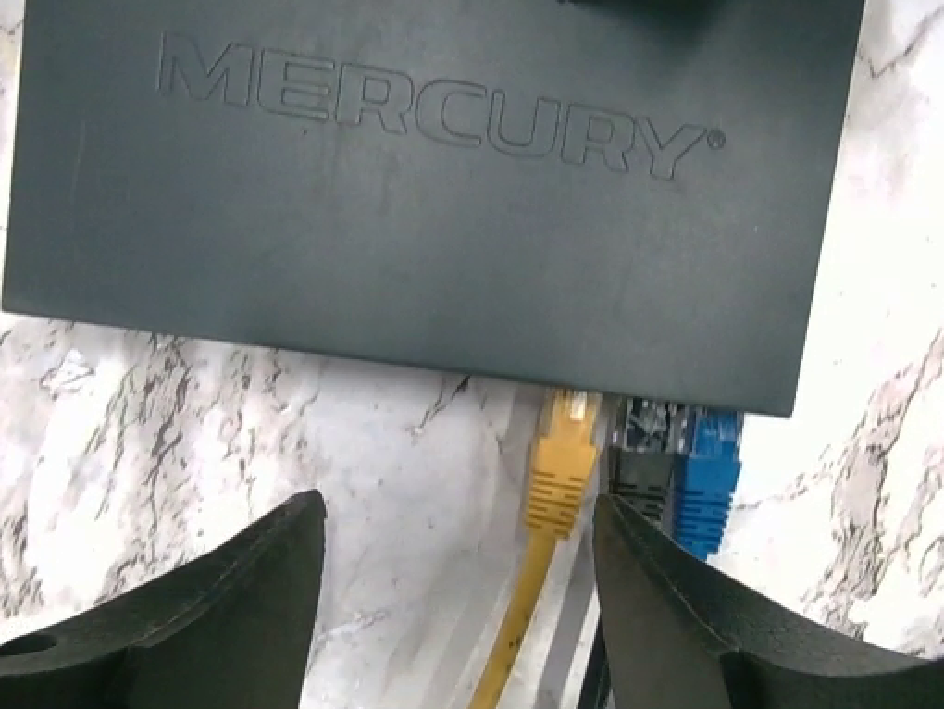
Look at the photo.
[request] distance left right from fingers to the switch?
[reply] 5 mm left
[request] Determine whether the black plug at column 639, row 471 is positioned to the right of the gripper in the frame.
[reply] Yep
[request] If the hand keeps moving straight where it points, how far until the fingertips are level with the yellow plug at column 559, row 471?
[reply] About 13 mm
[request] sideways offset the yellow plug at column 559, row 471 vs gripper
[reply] 22 mm right
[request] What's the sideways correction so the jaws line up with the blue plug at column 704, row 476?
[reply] 55 mm right
